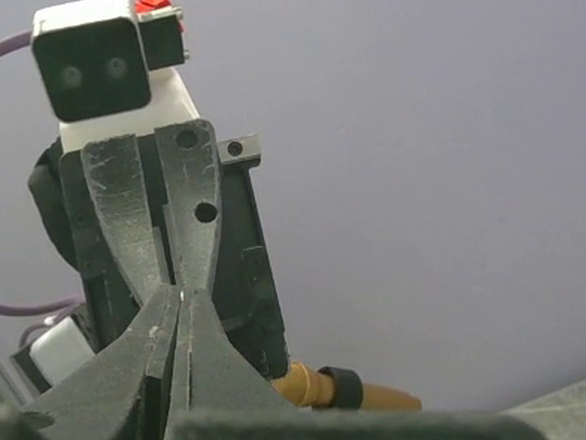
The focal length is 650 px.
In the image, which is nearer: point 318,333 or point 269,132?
point 269,132

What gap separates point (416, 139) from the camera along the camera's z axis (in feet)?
2.763

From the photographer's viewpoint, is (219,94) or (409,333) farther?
(409,333)

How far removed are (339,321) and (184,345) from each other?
814 mm

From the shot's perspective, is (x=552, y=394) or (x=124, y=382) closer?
(x=124, y=382)

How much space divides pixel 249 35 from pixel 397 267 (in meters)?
0.362

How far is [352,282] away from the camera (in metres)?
0.890

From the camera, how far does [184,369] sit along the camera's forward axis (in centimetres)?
9.2

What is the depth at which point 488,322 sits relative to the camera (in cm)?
93.4

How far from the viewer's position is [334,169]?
839 millimetres

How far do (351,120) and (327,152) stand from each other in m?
0.050

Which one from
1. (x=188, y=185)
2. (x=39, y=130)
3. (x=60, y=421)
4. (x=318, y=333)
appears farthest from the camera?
(x=318, y=333)

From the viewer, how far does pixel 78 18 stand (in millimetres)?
238

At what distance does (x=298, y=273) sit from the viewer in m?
0.876

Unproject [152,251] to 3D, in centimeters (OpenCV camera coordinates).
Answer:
(-4.6, 1.0, 20.9)

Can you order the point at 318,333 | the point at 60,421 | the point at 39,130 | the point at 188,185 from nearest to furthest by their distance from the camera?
1. the point at 60,421
2. the point at 188,185
3. the point at 39,130
4. the point at 318,333

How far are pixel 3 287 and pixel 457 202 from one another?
60.9cm

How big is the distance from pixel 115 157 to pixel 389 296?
710 millimetres

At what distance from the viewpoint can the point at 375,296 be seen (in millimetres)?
900

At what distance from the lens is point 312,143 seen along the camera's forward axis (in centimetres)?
82.5

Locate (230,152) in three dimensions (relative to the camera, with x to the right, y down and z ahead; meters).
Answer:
(-0.026, -0.027, 0.260)

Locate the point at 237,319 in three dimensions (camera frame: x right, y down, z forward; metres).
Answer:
(-0.021, 0.036, 0.234)

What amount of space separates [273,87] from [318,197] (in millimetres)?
154
